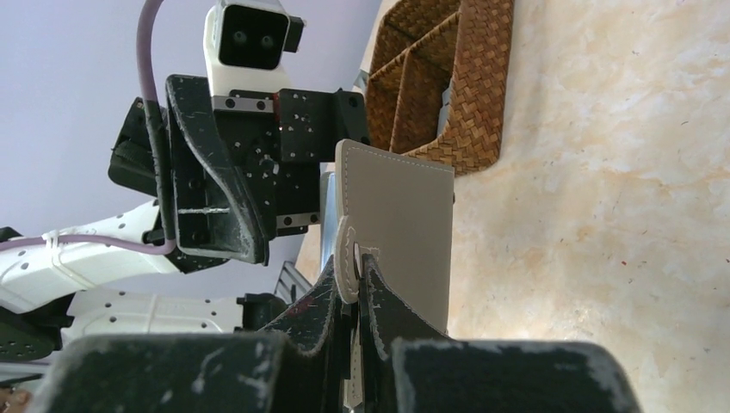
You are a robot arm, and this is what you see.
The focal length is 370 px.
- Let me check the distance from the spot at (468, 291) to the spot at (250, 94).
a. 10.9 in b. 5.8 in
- a
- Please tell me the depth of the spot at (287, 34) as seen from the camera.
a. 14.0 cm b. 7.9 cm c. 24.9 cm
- c
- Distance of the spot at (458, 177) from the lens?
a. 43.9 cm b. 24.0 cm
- a
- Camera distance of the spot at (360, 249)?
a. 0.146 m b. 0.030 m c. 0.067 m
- a
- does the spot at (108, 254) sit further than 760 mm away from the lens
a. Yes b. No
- b
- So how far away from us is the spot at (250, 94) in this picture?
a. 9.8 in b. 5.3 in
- a
